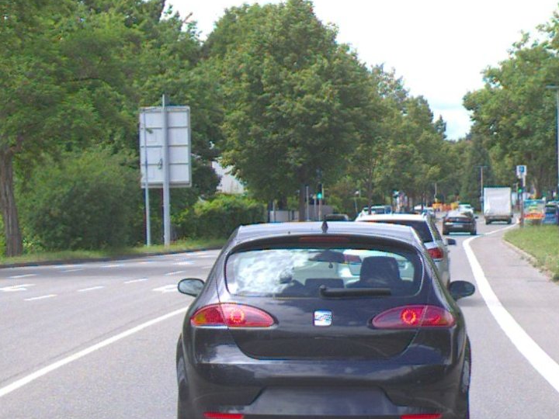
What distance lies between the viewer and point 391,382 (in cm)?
1449

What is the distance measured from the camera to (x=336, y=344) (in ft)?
47.7

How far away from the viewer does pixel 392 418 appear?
47.4 ft

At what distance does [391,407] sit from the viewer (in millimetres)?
14177

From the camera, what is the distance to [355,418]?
1446cm

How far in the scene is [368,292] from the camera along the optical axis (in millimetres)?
15557

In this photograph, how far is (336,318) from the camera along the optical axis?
14568 mm
